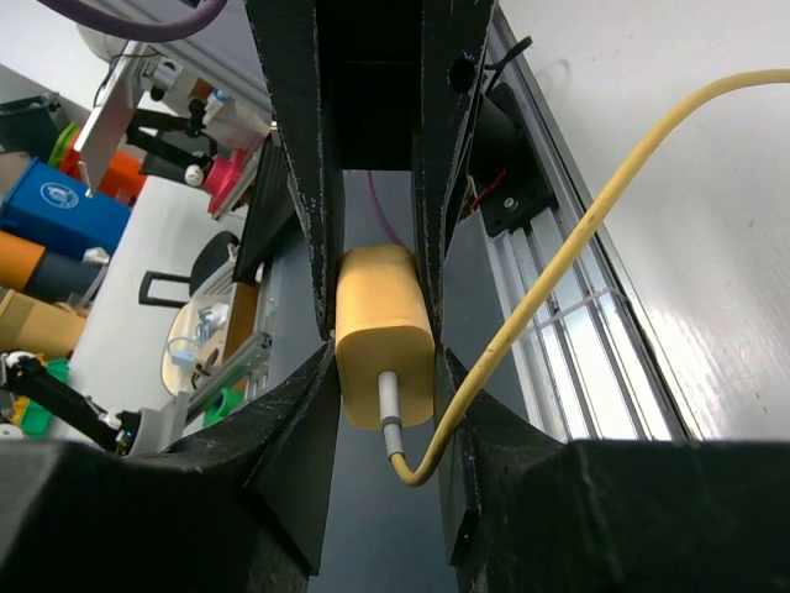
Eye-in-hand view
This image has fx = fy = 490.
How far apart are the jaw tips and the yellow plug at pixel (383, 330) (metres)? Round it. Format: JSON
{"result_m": 0.02}

